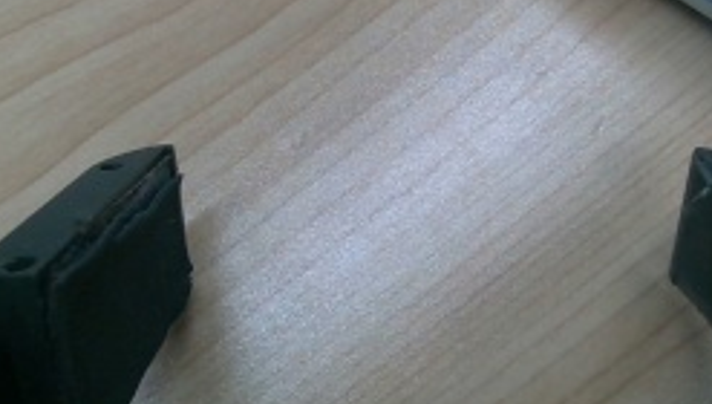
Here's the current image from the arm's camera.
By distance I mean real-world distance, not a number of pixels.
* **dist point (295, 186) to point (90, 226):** 4.5 cm
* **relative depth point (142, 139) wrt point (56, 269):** 5.1 cm
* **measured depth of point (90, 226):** 7.2 cm
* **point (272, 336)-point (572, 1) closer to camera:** point (272, 336)
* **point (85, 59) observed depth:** 12.3 cm
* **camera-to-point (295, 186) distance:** 11.3 cm
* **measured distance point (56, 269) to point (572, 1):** 10.9 cm
